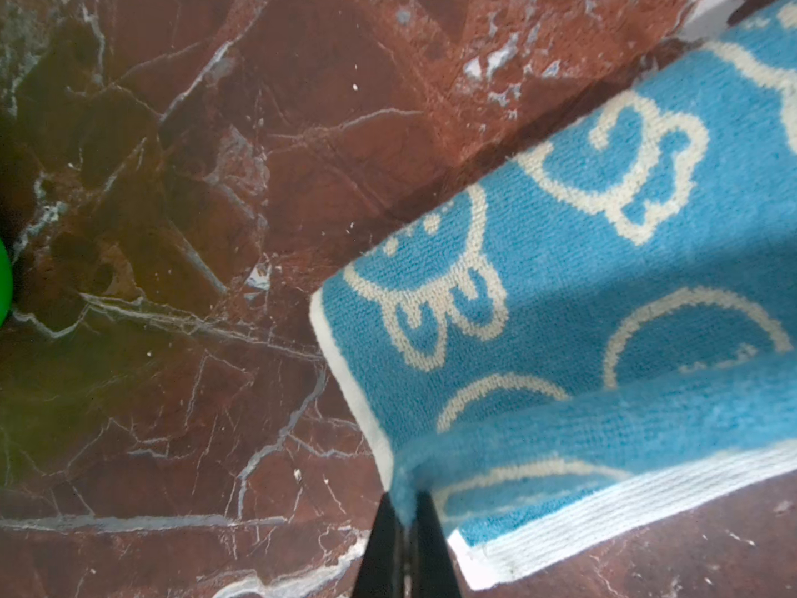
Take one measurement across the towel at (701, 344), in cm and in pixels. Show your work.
True size ≈ 12.3 cm
Opposite edges: (611, 99), (752, 483)
Apparent size = √((752 − 611)² + (483 − 99)²) = 409 px
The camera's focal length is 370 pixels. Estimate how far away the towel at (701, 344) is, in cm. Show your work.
Depth = focal length × true size ÷ apparent size = 370 × 12.3 ÷ 409 = 11.1 cm
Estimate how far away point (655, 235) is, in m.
0.111
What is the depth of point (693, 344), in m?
0.112
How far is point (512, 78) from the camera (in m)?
0.125
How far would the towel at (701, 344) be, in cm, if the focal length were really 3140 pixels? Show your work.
Depth = focal length × true size ÷ apparent size = 3140 × 12.3 ÷ 409 = 94.4 cm
